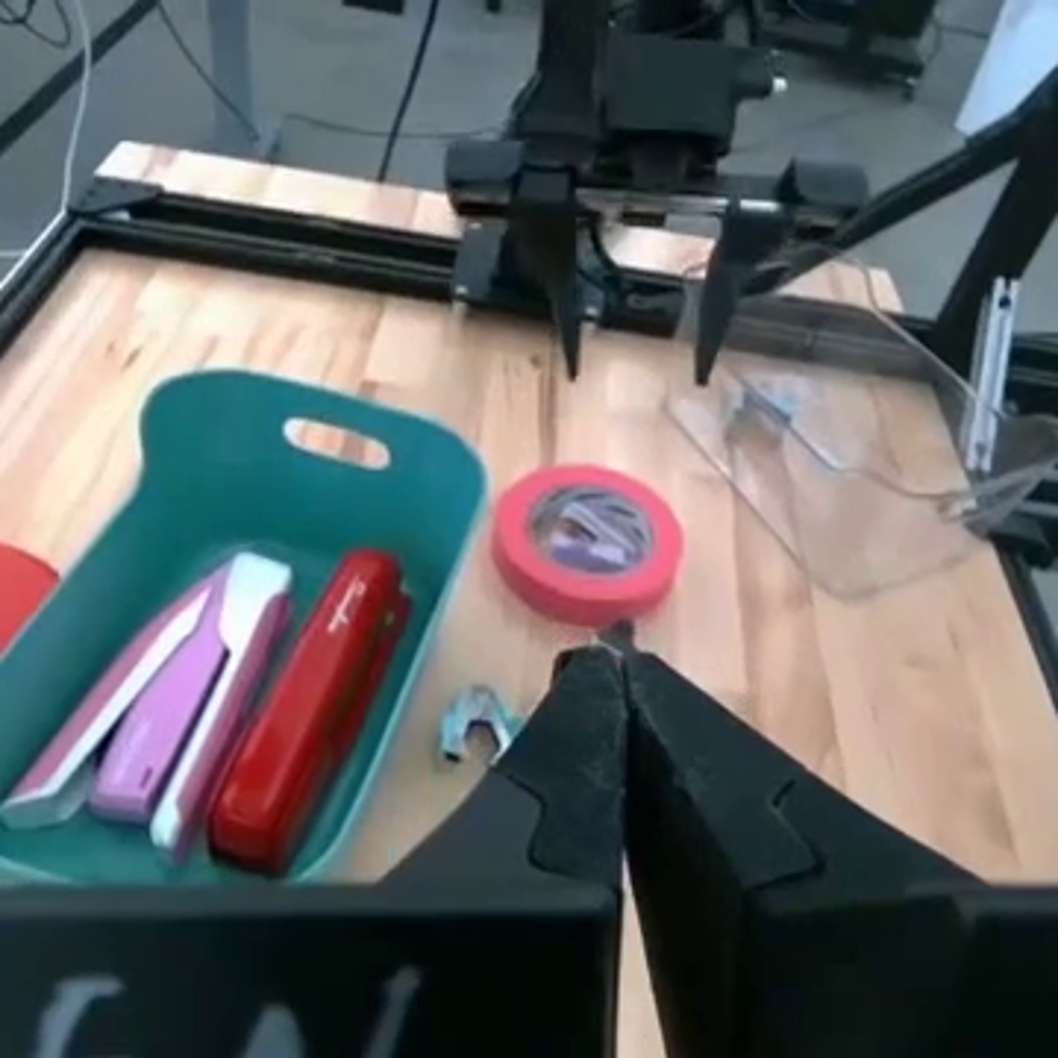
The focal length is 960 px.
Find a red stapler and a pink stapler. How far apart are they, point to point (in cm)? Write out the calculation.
Red stapler: at (298, 745), depth ~ 43.7 cm
Pink stapler: at (166, 703), depth ~ 45.7 cm
Gap across the image ~ 7.1 cm
Depth gap = 45.7 - 43.7 = 2.0 cm
Total distance = sqrt(gap across the image**2 + depth gap**2) = sqrt(7.1**2 + 2.0**2) = 7.4 cm
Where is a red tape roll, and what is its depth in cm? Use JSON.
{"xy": [592, 577], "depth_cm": 57.6}
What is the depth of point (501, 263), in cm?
78.6
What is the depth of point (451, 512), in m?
0.509
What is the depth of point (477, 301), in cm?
78.3
